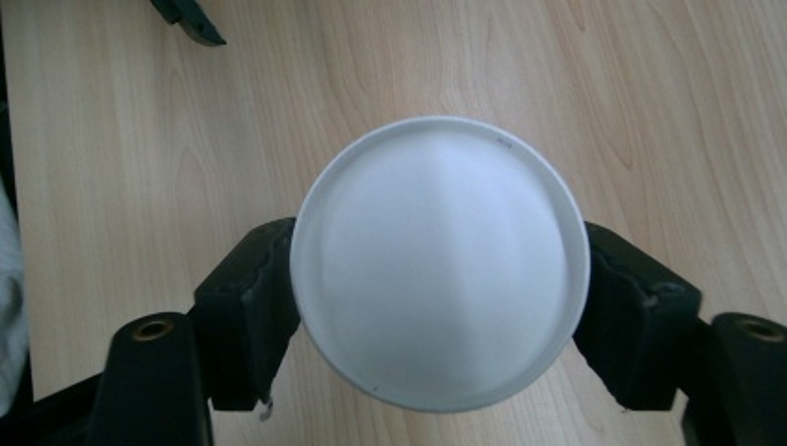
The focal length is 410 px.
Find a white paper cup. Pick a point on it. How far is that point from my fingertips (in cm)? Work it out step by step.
Where the fingertips would meet: at (424, 246), depth ≈ 11.2 cm
White paper cup: at (440, 255), depth ≈ 8.0 cm
Forward = object depth - fingertip depth = 8.0 - 11.2 = -3.2 cm
Right of the fingertips ≈ 0.1 cm
Down from the fingertips ≈ 0.0 cm
Total distance = √(forward² + right² + down²) = √((-3.2)² + 0.1² + 0.0²) = 3.2 cm
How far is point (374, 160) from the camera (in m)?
0.082
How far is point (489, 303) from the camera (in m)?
0.079
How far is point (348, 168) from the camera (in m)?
0.082
